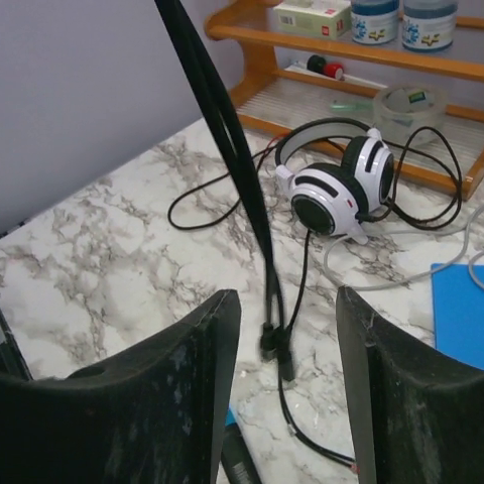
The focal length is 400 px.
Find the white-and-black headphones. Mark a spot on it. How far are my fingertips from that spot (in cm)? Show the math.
Where the fingertips would meet: at (282, 296), depth ≈ 14.9 cm
White-and-black headphones: at (332, 197), depth ≈ 46.1 cm
Ahead = object depth - fingertip depth = 46.1 - 14.9 = 31.2 cm
Right of the fingertips ≈ 4.5 cm
Down from the fingertips ≈ -7.5 cm
Distance = √(ahead² + right² + down²) = √(31.2² + 4.5² + (-7.5)²) = 32.4 cm
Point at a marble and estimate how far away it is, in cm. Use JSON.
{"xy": [97, 274], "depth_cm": 55.2}
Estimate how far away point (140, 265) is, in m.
0.550
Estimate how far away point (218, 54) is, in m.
0.806
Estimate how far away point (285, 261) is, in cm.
51.3
